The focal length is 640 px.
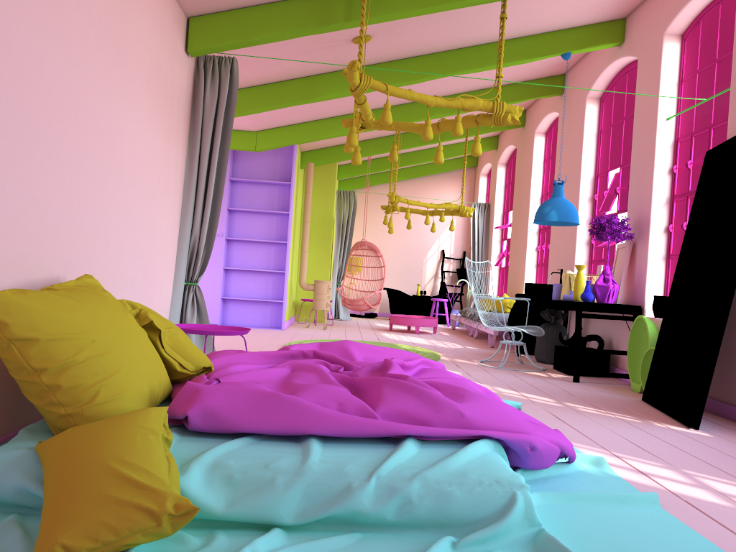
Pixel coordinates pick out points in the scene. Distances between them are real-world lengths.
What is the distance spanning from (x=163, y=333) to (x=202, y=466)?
101cm

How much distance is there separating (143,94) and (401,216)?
11575 mm

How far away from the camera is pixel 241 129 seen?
9.20 meters

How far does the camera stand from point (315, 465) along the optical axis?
2.32 m

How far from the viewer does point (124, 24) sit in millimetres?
3855

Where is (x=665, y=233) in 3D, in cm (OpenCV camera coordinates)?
(303, -50, 648)

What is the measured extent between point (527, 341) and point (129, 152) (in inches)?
244

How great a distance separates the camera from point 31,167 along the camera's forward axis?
2846 mm

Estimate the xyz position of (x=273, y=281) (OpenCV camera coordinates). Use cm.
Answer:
(-153, -3, 1032)

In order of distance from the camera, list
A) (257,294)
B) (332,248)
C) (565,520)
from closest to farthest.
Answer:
(565,520) < (257,294) < (332,248)

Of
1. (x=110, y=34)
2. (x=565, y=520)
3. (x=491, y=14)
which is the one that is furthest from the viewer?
(x=491, y=14)

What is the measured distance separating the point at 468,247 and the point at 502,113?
10.4 m

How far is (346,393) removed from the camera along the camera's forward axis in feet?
8.95

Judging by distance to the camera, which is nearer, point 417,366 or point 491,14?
point 417,366

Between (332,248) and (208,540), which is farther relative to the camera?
(332,248)

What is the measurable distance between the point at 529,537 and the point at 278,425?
3.34 feet

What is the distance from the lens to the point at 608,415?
4.76m

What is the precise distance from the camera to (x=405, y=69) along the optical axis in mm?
7303

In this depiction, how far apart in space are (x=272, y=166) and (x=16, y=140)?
7705mm

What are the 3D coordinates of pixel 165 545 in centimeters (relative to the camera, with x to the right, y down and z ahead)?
(-64, 84, 203)

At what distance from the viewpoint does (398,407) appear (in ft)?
8.85

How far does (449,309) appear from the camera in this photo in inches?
568

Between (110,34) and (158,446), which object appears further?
(110,34)
